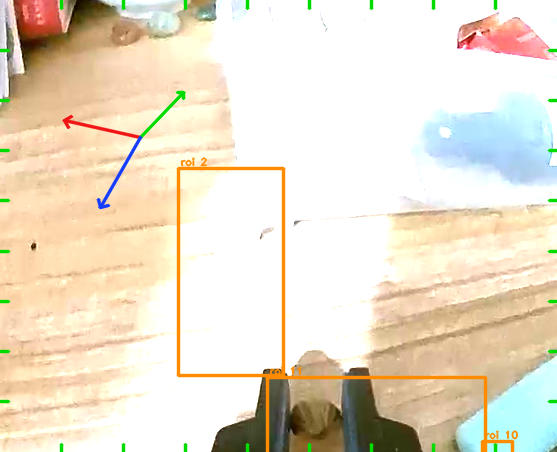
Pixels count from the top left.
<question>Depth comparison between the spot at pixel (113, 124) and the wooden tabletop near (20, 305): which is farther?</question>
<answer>the spot at pixel (113, 124)</answer>
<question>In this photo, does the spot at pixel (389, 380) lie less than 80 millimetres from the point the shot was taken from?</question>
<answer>nope</answer>
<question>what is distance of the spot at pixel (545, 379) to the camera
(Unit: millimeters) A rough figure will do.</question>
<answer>approx. 128 millimetres</answer>
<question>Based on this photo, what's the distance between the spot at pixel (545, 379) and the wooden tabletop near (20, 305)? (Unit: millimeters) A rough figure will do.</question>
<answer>approx. 174 millimetres</answer>
